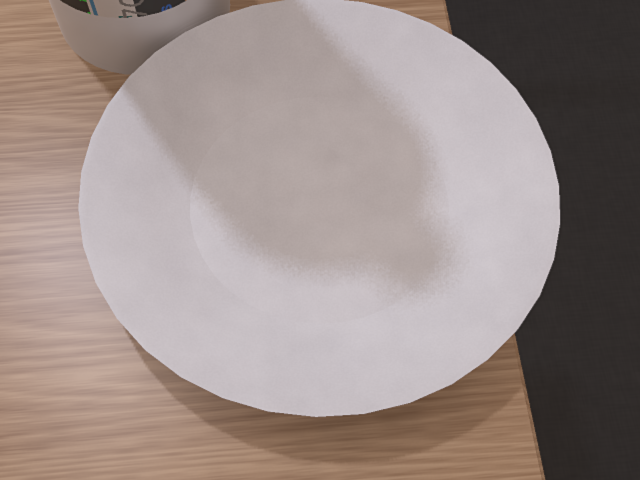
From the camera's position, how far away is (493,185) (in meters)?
0.35

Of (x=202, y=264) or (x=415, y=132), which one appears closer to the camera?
(x=202, y=264)

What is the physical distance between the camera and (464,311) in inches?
12.48

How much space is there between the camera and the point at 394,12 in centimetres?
37.5

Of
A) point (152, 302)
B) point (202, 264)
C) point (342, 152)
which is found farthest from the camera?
point (342, 152)

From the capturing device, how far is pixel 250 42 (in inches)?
14.68

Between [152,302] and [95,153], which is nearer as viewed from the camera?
[152,302]

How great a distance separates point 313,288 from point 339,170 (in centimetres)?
6.0

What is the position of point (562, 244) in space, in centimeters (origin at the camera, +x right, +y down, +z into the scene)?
(40.2, 0.7, 129.4)

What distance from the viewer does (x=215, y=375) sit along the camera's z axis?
0.968ft

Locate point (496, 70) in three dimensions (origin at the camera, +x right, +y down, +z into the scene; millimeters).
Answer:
(82, -78, 361)

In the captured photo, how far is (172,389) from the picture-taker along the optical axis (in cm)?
31.4

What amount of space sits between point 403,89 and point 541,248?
0.10 meters

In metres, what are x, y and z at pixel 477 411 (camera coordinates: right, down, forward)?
(0.063, 0.069, 0.313)

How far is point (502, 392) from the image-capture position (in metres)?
0.32

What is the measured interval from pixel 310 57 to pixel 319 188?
6.9cm

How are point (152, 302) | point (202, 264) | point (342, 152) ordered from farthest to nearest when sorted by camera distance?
point (342, 152) → point (202, 264) → point (152, 302)

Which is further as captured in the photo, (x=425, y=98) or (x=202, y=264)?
(x=425, y=98)

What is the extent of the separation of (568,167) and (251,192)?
1117 mm

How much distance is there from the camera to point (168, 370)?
31.8 cm

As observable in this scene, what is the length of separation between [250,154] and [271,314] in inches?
3.13

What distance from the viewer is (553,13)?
1519 millimetres

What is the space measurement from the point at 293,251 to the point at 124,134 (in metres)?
0.09
